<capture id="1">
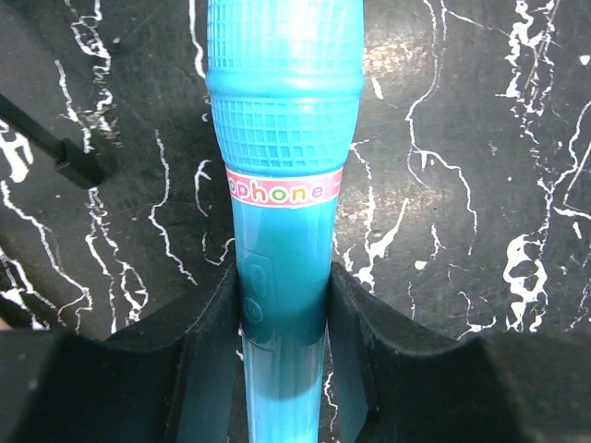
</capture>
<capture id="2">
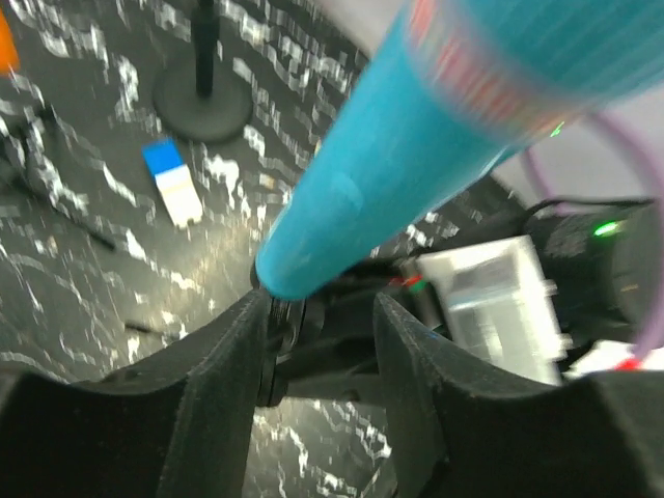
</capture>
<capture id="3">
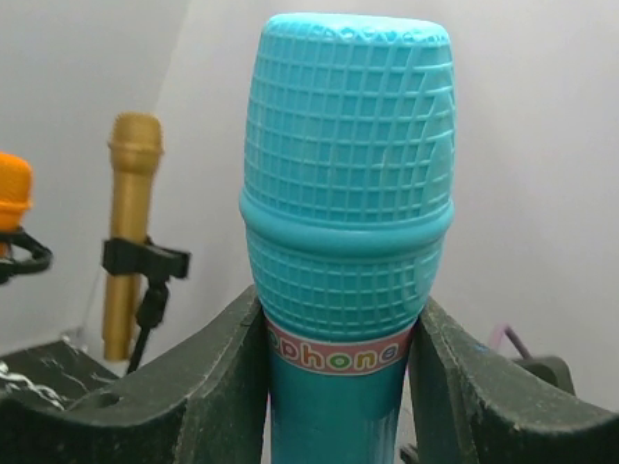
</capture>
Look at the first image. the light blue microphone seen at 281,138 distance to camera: 94 mm.
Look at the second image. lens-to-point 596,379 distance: 35 mm.
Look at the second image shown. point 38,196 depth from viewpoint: 396 mm.
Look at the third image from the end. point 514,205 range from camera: 192 mm.
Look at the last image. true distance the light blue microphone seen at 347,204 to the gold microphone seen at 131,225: 450 mm.
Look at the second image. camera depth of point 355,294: 194 mm.
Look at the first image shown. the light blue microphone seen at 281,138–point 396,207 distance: 110 mm.
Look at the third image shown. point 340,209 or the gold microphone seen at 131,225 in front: Point 340,209.
